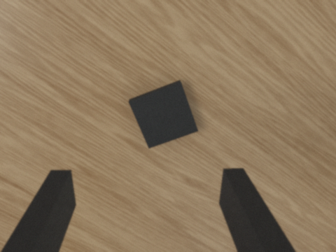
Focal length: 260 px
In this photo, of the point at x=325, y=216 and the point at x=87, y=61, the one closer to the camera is the point at x=87, y=61.
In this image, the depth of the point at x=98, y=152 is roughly 24.8 cm.
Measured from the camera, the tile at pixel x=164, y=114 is 22.8 cm away.
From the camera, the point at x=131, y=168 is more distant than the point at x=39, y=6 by 5.8 cm.
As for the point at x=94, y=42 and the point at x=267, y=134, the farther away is the point at x=267, y=134.
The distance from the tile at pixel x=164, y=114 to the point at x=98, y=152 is 7.5 cm.
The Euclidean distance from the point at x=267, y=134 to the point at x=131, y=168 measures 13.2 cm.
